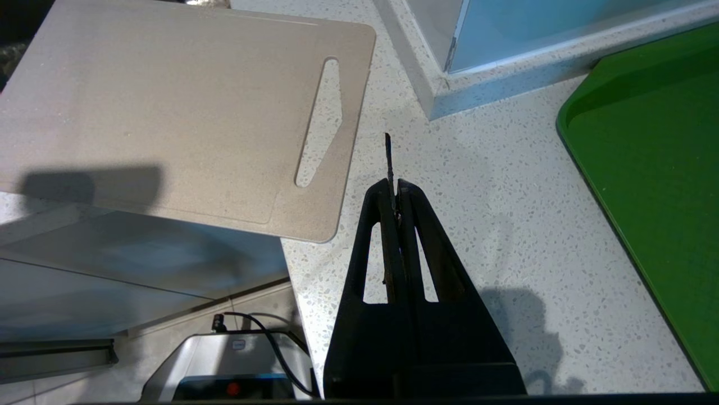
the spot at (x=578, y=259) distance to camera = 31.5 cm
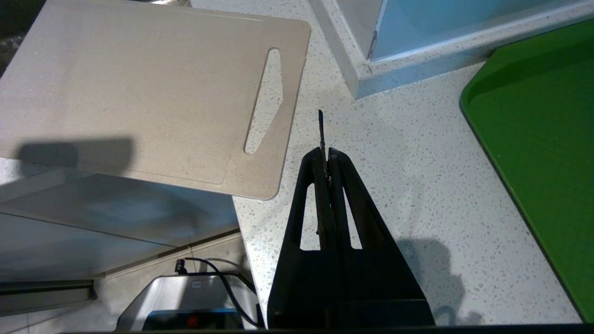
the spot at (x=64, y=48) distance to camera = 39.3 cm
